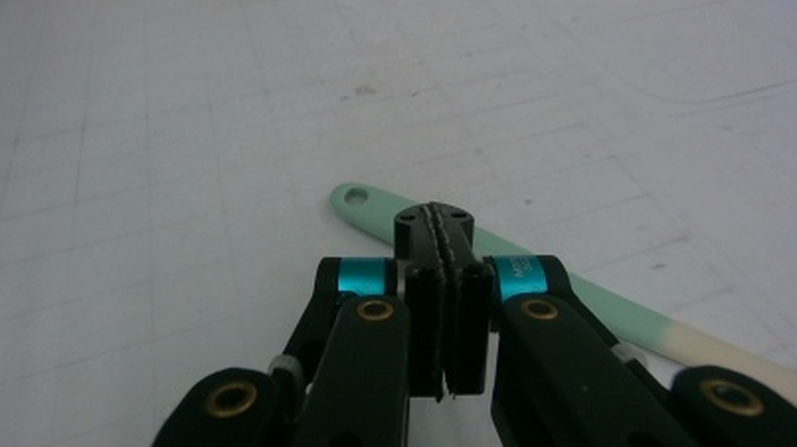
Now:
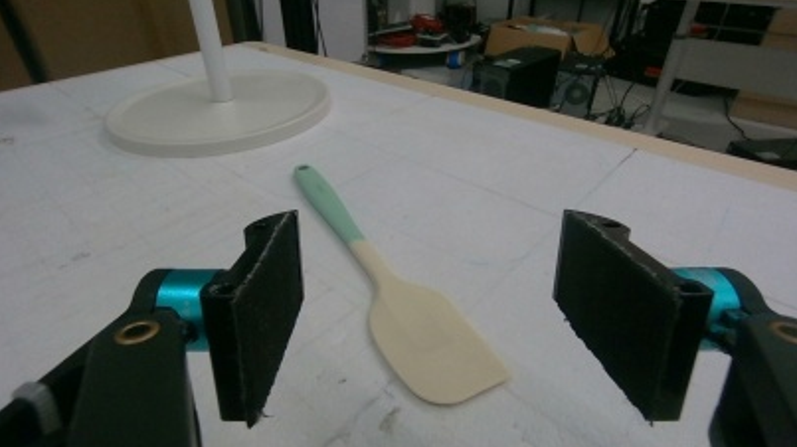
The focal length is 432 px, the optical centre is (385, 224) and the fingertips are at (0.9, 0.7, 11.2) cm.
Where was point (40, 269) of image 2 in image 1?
[321, 93]
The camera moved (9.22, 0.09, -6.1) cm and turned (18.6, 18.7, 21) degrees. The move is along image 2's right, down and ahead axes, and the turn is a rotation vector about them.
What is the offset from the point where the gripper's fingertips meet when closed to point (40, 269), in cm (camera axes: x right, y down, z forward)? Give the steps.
Match in image 1: (321, 93)
Lens distortion: small
Corrected for the turn = (321, 93) rotated by (-18.6, -18.7, -21) degrees = (149, 290)
Disparity in x = 149 - 40 = 109 px
Pixels from centre = 149 - 385 = -236 px
Depth = (focal length · move right - pixels from centre · move ahead) / disparity = (432 · 9.22 - (-236) · (-6.1)) / 109 = (3983.04 - 1439.6) / 109 = 2543.44 / 109 = 23.3 cm
Right of the camera ≈ -18.8 cm
Down from the camera ≈ 2.5 cm
From the fingertips = (right, down, depth) - fingertips = (-18.8, 2.5, 23.3) - (0.9, 0.7, 11.2) = (-19.7, 1.8, 12.1) cm
Would the fingertips close on that exact spot? no
